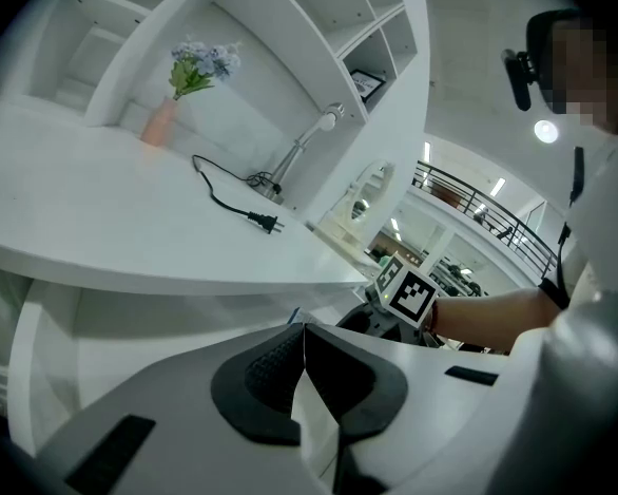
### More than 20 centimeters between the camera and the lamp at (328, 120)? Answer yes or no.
Yes.

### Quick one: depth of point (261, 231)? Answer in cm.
23.7 centimeters.

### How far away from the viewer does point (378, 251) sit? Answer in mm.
5189 millimeters.

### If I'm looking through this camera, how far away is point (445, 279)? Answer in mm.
2914 millimeters.

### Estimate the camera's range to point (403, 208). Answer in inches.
151.7 inches.

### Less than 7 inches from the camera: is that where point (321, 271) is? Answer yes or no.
No.

